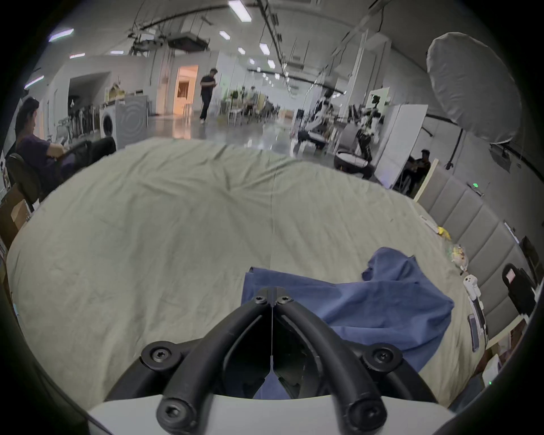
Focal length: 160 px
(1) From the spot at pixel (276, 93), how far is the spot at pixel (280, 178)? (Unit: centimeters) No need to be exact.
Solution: The distance is about 666 centimeters.
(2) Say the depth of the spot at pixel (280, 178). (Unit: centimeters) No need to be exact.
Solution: Estimated at 56 centimeters.
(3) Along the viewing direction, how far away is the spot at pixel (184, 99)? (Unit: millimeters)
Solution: 4758 millimeters from the camera.
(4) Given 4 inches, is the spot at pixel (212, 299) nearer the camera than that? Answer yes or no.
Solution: No
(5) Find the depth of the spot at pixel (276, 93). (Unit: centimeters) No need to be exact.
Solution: 516 centimeters or so.
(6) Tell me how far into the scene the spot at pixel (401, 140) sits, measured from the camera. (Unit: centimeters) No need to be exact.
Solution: Looks like 204 centimeters.
